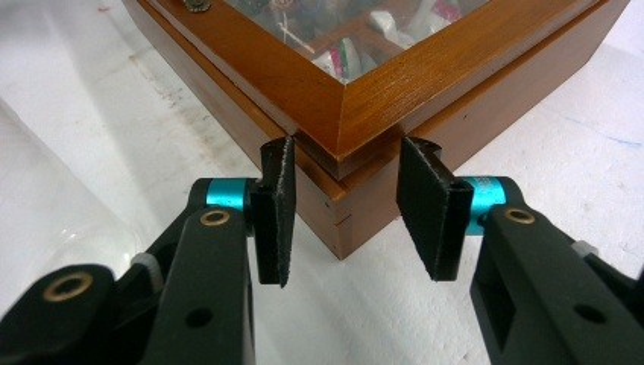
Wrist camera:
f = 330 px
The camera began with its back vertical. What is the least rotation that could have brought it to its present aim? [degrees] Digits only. 55
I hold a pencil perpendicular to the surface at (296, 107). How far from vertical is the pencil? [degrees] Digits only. 5
